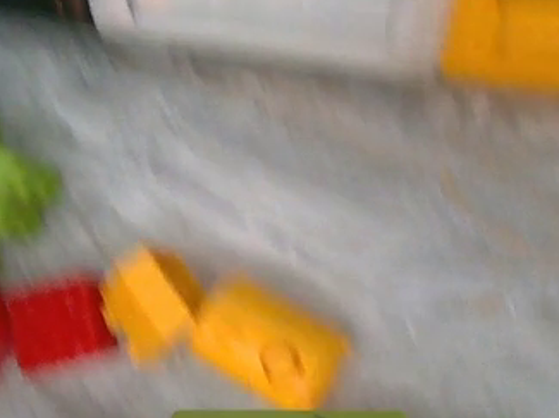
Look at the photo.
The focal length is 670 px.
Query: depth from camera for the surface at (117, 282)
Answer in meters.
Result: About 0.232 meters.
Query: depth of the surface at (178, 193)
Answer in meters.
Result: Around 0.260 meters.
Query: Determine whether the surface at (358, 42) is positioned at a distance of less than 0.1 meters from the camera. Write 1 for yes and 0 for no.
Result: 0
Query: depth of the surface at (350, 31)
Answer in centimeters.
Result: It's 21.7 centimeters away.
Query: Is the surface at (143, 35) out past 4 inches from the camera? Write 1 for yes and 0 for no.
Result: 1
